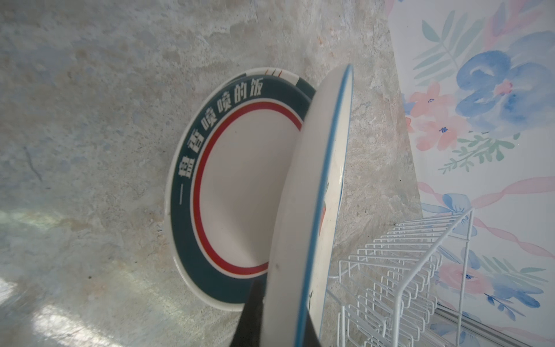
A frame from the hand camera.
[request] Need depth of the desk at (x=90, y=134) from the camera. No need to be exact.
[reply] approx. 12 cm
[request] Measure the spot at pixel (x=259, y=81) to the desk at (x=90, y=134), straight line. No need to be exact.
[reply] approx. 12 cm
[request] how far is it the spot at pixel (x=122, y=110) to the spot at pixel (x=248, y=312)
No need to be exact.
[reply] approx. 14 cm
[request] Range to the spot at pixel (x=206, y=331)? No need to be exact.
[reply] approx. 18 cm
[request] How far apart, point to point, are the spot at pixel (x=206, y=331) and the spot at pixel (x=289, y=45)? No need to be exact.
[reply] approx. 28 cm
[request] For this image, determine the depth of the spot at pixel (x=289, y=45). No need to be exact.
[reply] approx. 21 cm
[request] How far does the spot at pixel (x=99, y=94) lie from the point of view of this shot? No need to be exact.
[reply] approx. 12 cm
